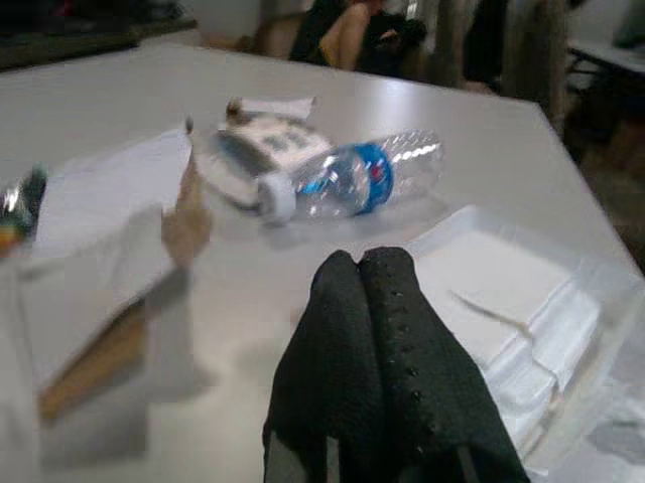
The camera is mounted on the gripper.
Distance (the point at column 9, row 207, the flattened printed packet at pixel column 264, row 140): 17.4 centimeters
sensor-to-flattened printed packet at pixel column 264, row 140 distance: 32.6 centimeters
spatial distance the point at column 106, row 416 to the point at column 199, row 389: 3.6 centimeters
depth at the point at column 486, row 262: 22.2 centimeters
distance from camera to the point at column 184, row 177: 26.8 centimeters
which farther the point at column 199, row 389 vs the point at column 9, row 207: the point at column 9, row 207
the point at column 106, row 416 z distance from camera: 16.0 centimeters
